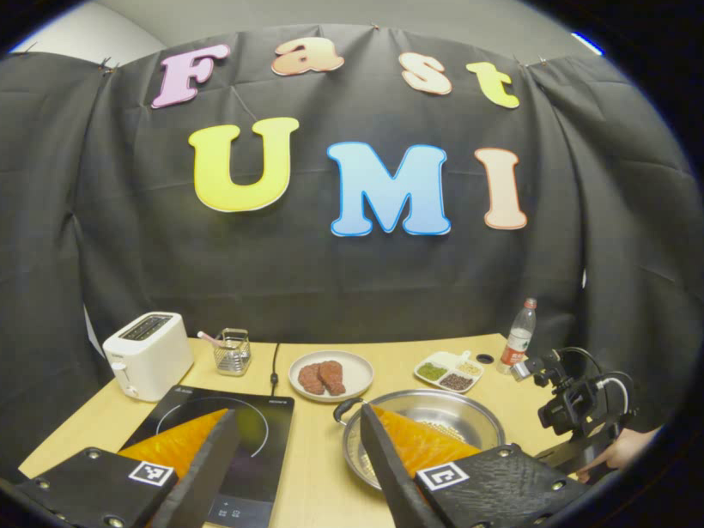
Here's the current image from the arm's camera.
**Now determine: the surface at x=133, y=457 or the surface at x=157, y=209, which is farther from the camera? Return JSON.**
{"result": "surface at x=157, y=209"}

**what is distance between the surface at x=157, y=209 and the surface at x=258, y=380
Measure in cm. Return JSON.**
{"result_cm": 69.2}

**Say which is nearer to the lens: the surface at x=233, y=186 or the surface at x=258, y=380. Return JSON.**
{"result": "surface at x=258, y=380"}

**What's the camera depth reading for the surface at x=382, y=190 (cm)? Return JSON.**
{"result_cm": 80.6}

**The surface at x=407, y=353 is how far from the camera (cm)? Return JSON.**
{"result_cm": 79.4}

